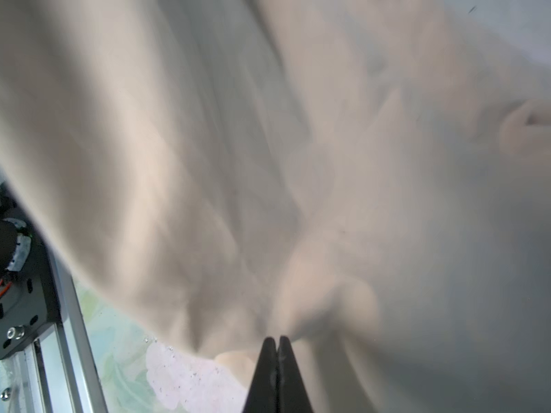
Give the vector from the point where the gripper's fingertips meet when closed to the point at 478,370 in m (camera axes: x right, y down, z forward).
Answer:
(0.120, 0.036, 0.041)

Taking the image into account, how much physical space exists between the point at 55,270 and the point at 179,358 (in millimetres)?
175

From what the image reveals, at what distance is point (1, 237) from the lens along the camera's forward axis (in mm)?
224

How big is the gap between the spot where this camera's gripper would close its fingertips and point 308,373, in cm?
7.3

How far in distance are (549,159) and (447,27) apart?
0.410 feet

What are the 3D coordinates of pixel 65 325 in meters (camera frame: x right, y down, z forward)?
(-0.204, 0.108, 0.220)

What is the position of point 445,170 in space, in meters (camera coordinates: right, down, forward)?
(0.120, -0.023, 0.166)

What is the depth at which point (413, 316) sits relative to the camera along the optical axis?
0.482 ft

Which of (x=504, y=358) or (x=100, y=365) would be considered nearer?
(x=504, y=358)

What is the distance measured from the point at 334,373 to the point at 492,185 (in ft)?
0.515

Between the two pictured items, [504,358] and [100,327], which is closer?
[504,358]

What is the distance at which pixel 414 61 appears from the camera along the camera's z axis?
0.634 feet

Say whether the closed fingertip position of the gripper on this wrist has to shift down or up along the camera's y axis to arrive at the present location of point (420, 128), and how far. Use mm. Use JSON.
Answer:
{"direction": "up", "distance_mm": 108}

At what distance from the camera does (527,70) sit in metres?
0.176

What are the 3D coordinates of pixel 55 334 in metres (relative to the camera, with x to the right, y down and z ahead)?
(-0.214, 0.116, 0.220)

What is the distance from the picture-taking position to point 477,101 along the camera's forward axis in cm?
17.7

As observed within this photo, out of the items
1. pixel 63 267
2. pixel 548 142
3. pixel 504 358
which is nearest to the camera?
pixel 504 358

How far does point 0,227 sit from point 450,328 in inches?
15.37

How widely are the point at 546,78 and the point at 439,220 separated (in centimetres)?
12.6

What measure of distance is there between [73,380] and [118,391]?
2.07 inches

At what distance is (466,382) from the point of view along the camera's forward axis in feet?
0.437

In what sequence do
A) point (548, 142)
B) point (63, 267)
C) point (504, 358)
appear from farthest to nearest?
point (63, 267) > point (548, 142) > point (504, 358)

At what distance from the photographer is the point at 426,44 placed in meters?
0.197

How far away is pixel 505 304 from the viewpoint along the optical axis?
5.50 inches

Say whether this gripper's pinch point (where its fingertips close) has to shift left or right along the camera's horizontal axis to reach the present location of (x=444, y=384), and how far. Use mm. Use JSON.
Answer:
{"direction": "right", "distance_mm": 101}

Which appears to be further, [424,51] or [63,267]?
[63,267]

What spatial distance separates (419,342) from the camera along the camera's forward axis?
14.3 centimetres
